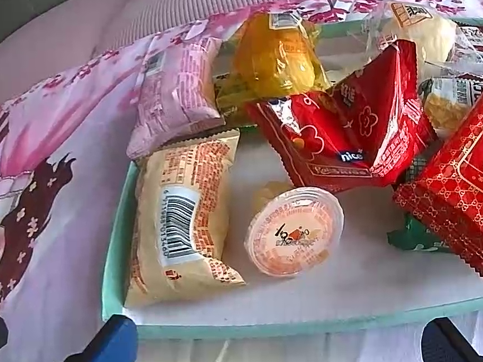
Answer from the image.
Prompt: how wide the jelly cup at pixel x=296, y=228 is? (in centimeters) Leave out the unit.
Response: 4.8

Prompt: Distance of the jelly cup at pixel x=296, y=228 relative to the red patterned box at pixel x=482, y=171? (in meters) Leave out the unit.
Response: 0.091

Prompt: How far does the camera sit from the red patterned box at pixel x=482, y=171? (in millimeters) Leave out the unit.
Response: 136

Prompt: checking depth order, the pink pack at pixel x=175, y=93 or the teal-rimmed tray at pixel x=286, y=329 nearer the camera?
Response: teal-rimmed tray

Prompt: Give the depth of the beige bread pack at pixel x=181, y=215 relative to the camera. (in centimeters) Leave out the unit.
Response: 15.7

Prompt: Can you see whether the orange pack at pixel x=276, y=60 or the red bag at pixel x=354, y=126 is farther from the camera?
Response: orange pack

